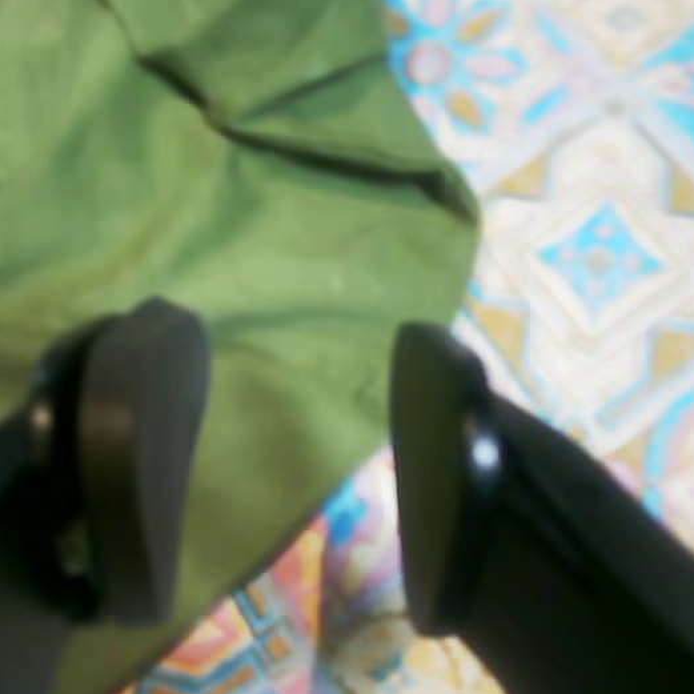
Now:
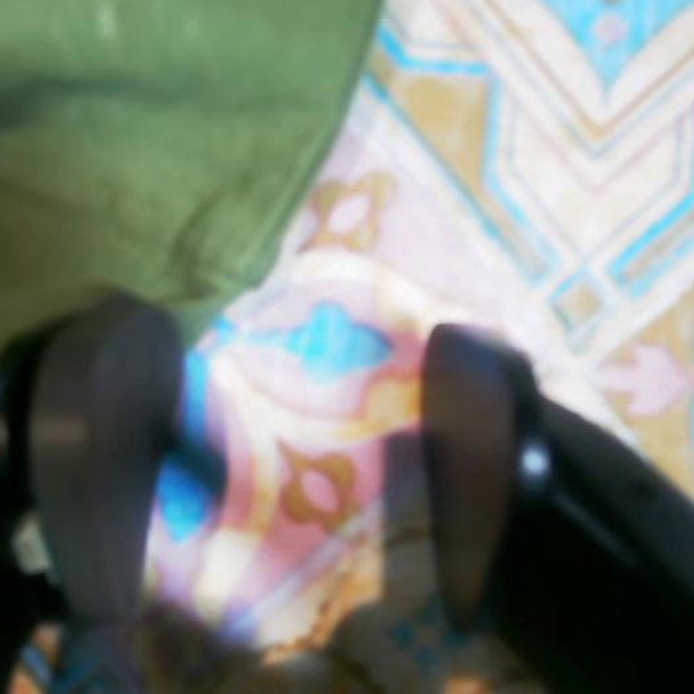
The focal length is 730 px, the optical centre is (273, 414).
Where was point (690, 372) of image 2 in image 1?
[641, 478]
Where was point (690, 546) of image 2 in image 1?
on the gripper
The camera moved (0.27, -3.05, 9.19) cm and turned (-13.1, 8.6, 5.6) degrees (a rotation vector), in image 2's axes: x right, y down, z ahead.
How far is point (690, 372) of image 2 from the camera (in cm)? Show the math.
In image 1: (641, 478)
Lens distortion: small
Corrected for the turn = (641, 478) rotated by (13.1, -8.6, -5.6) degrees = (512, 282)
Disparity in x = 512 - 690 = -178 px
Pixels from centre = 512 - 273 = 239 px
Depth = (focal length * move right - pixels from centre * move ahead) / disparity = (730 * 0.27 - 239 * 9.19) / (-178) = (197.1 - 2196.41) / (-178) = -1999.31 / (-178) = 11.2 cm
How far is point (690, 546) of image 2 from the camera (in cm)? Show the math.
In image 1: it moves with the camera, so can't triangulate
Estimated depth ≈ 6.7 cm
